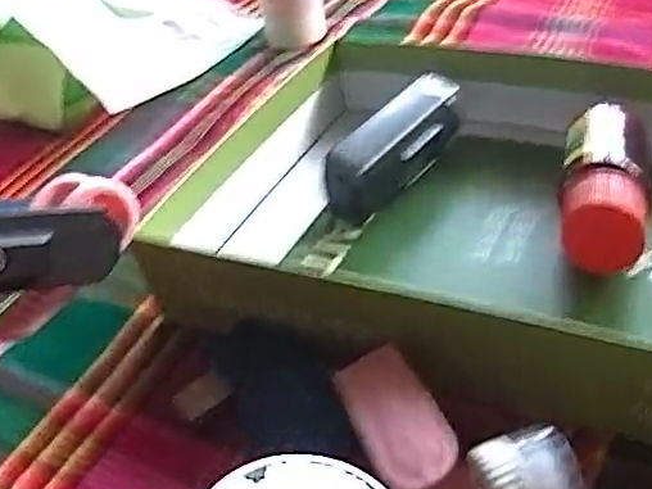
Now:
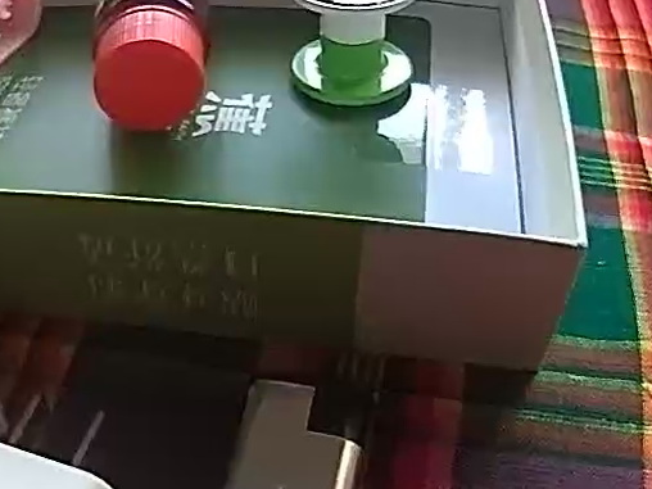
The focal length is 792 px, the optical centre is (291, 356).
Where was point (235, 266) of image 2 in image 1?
out of view
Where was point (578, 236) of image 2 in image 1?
out of view
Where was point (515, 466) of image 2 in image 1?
out of view
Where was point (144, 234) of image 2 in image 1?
out of view
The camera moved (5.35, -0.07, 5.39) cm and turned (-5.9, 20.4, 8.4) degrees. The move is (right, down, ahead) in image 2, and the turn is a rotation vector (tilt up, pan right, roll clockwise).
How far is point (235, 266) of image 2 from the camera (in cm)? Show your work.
Match in image 1: out of view, so can't triangulate
Depth by eye ≈ 13.8 cm
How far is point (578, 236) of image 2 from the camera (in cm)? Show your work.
Match in image 1: out of view, so can't triangulate
Depth by eye ≈ 12.5 cm
